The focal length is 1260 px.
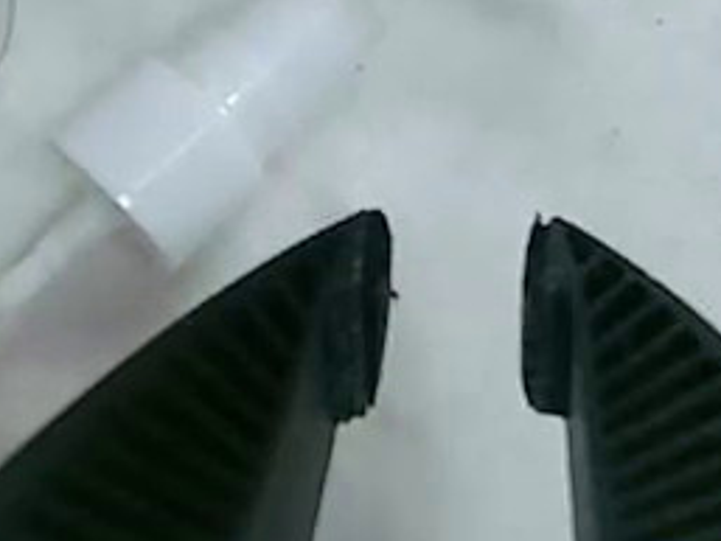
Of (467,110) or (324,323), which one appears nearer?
(324,323)

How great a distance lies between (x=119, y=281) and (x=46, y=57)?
0.04m

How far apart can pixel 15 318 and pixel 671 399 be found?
0.10 meters

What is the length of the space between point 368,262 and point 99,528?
0.05 meters

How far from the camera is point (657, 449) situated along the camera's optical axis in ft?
0.34

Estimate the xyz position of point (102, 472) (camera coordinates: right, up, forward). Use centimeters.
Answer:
(-2.0, -1.5, 10.2)

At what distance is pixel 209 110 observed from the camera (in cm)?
16.3

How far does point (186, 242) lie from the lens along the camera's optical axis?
0.16 metres

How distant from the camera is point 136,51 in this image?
186 millimetres

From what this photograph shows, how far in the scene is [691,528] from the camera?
0.09 meters

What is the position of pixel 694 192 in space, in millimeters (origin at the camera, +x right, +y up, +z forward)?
(45, 10, 169)

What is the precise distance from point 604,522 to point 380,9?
0.11 metres

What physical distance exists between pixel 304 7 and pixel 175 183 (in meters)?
0.03

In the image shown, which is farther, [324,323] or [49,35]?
[49,35]

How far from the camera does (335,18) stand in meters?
0.17

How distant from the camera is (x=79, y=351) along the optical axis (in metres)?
0.17

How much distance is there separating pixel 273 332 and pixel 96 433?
0.02 meters

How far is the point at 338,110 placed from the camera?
0.18 meters

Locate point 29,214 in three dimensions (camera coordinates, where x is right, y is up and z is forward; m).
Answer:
(-0.045, 0.008, 0.179)

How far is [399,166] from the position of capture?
175 mm
